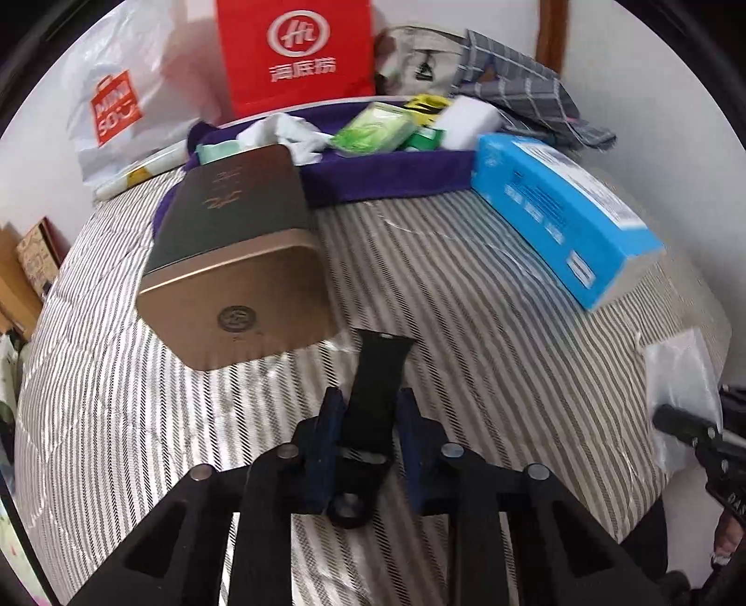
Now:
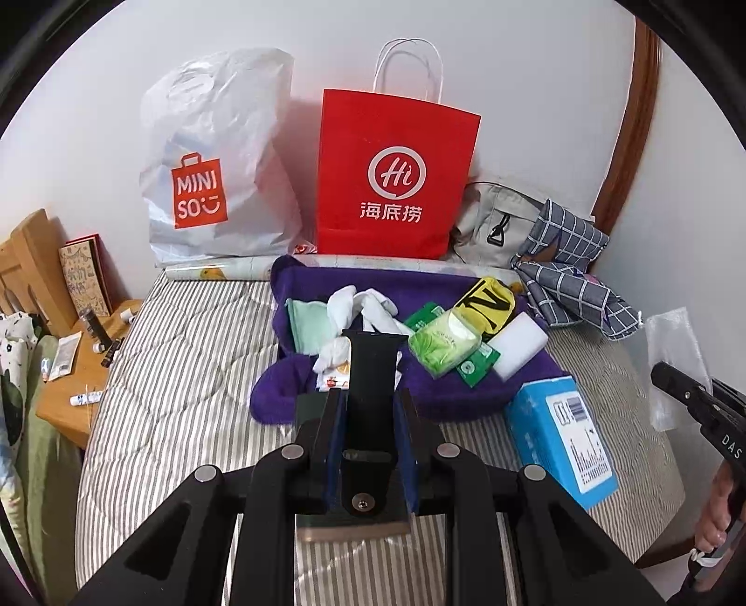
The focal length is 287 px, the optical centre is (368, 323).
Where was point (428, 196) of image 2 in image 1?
[337, 45]
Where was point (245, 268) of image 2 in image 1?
[168, 155]
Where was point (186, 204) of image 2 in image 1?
[105, 121]
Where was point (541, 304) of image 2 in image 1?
hidden
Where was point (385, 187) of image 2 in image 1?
[289, 47]
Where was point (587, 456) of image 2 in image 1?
[602, 196]
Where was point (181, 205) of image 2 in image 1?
[101, 125]
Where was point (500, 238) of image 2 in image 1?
[429, 73]
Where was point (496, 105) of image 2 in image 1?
out of view
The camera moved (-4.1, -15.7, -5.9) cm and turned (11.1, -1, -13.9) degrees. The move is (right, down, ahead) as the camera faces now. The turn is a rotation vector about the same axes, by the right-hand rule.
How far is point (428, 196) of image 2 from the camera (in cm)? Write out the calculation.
In image 1: (337, 45)
Lens distortion: too large to triangulate
Depth: about 40.4 cm
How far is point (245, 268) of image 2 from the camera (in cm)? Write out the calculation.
In image 1: (168, 155)
Lens distortion: too large to triangulate
Depth: about 38.4 cm
